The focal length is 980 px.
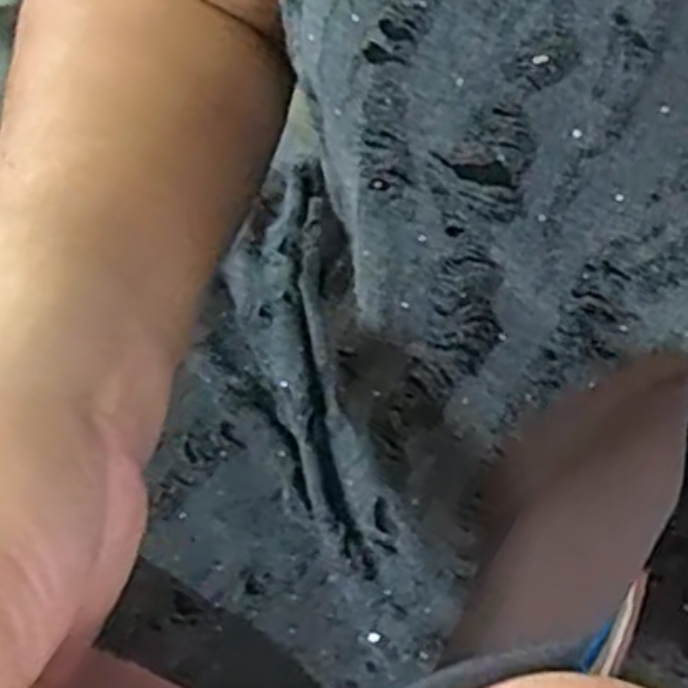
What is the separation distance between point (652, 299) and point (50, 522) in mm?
143

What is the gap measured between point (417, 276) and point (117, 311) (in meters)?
0.079

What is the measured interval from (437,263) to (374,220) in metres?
0.020

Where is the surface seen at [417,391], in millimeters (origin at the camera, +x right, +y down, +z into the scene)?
(23, 14, 294)

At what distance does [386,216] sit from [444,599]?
0.167 meters

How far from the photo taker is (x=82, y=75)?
11.40 inches

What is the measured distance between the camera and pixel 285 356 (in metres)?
0.423

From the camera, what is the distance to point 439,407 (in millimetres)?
291

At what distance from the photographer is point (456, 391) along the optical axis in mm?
285

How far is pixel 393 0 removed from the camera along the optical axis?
0.209 m

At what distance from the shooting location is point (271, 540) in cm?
46.0

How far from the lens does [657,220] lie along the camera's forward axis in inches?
8.53

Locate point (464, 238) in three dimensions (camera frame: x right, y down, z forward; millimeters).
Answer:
(31, -27, 243)

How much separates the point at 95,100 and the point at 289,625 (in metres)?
0.278

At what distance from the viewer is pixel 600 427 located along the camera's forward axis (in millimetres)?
261

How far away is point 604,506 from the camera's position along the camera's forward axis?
256 millimetres

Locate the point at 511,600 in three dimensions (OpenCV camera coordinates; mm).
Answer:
(46, 70, 268)
